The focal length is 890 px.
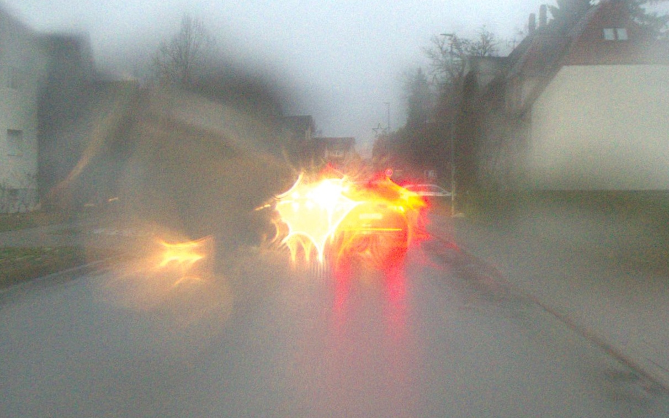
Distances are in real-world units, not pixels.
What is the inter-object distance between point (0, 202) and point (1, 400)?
3585 cm

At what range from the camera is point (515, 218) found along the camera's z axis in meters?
27.7

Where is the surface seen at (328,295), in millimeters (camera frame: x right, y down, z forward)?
(-79, 1188, 12991)

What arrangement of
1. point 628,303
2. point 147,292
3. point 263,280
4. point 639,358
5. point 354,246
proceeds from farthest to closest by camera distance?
point 354,246
point 263,280
point 147,292
point 628,303
point 639,358

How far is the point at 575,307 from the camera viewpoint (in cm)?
1114

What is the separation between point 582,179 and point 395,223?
23.9 metres

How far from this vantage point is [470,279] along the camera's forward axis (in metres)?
14.9

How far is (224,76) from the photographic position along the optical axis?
50.9 m

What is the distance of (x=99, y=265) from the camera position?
17.9 metres

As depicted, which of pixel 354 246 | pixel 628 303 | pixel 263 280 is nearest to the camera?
pixel 628 303

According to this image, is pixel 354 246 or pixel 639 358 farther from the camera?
pixel 354 246

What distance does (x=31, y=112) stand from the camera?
4367 centimetres

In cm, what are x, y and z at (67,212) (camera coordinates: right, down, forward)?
(-1243, 15, 4300)

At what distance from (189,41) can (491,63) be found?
21.2 metres

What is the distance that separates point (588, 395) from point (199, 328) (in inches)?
183

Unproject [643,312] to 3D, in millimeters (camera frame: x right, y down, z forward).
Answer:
(3687, 1180, 10391)

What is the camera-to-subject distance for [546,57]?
143 feet

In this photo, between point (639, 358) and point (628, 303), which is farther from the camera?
point (628, 303)

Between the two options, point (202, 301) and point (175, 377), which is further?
point (202, 301)

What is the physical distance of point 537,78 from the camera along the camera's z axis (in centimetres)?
4305

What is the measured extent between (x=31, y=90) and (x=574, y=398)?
40879 millimetres

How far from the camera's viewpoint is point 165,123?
2021 inches

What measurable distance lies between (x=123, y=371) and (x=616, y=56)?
37.9m
